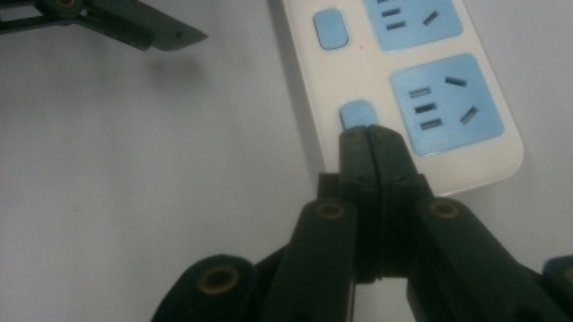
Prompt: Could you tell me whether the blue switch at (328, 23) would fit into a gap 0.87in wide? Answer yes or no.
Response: yes

